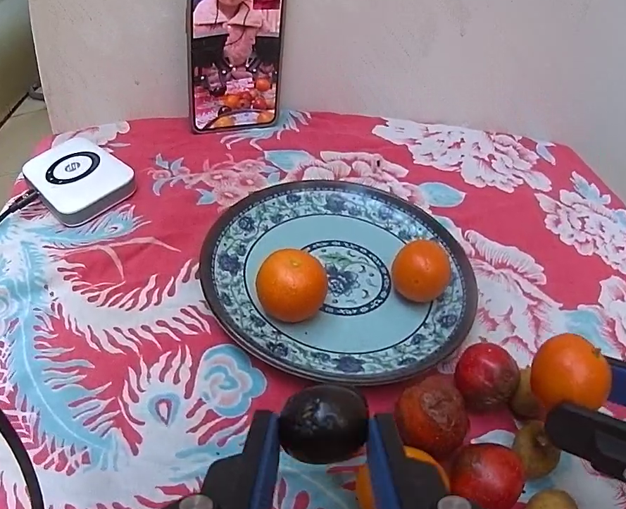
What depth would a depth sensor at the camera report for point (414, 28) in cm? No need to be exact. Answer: ~34 cm
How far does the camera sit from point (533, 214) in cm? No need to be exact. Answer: ~32 cm
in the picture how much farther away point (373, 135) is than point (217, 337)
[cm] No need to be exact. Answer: ~17 cm
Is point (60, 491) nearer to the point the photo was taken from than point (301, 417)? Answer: Nope
